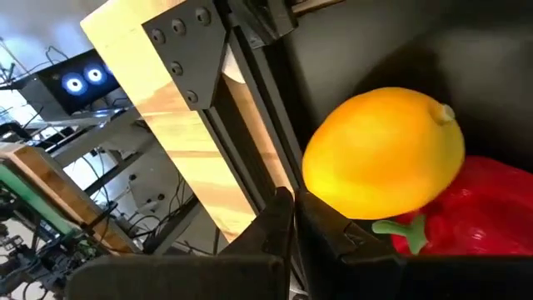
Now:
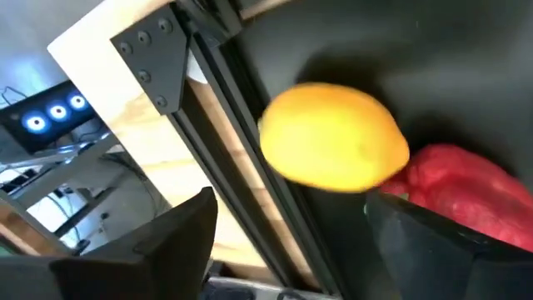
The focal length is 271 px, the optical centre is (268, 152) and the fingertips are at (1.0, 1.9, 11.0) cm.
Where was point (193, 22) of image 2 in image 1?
[235, 15]
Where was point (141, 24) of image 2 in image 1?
[175, 11]
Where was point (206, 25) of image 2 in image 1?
[251, 22]
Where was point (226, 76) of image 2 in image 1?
[266, 79]
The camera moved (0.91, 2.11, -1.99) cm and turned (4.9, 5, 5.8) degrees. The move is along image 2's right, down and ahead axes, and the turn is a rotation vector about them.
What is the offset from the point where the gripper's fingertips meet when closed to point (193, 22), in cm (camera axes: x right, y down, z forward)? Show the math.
Same point in image 1: (235, 15)
Lens distortion: small
Without the rotation = (235, 15) rotated by (-4.9, -5, -5.8) degrees = (200, 46)
Shift in y = 46 - 22 = 24 px
Pixels from centre = 46 - 152 = -106 px
Depth = (focal length * move down - pixels from centre * move ahead) / shift = (271 * 2.11 - (-106) * (-1.99)) / 24 = (571.81 - 210.94) / 24 = 360.87 / 24 = 15.0 cm
Right of the camera = (x - centre x) * depth / focal length = (193 - 268) * 15.0 / 271 = -4.2 cm
Down from the camera = (y - centre y) * depth / focal length = (22 - 152) * 15.0 / 271 = -7.2 cm
From the fingertips = (right, down, depth) - fingertips = (-4.2, -7.2, 15.0) - (1.0, 1.9, 11.0) = (-5.2, -9.1, 4.0) cm
Would the fingertips close on that exact spot? no
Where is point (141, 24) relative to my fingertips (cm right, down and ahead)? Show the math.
Same point in image 1: (175, 11)
Lens distortion: small
Without the rotation = (175, 11) rotated by (-4.9, -5, -5.8) degrees = (139, 46)
Shift in y = 46 - 24 = 22 px
Pixels from centre = 46 - 152 = -106 px
Depth = (focal length * move down - pixels from centre * move ahead) / shift = (271 * 2.11 - (-106) * (-1.99)) / 22 = (571.81 - 210.94) / 22 = 360.87 / 22 = 16.4 cm
Right of the camera: about -7.8 cm
Down from the camera: about -7.9 cm
From the fingertips = (right, down, depth) - fingertips = (-7.8, -7.9, 16.4) - (1.0, 1.9, 11.0) = (-8.8, -9.8, 5.4) cm
Would the fingertips close on that exact spot? no
